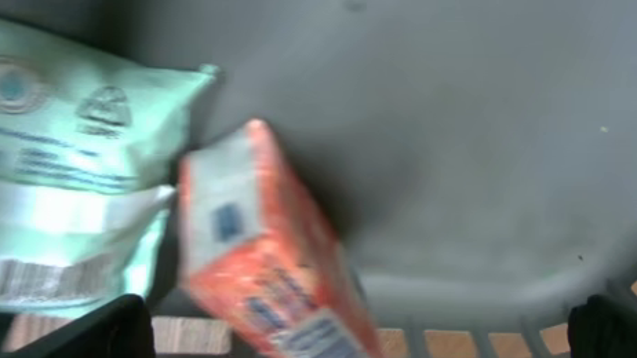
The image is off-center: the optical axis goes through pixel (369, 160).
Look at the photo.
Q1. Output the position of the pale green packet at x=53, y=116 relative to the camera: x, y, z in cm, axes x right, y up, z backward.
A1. (-6.7, 1.0, -9.4)

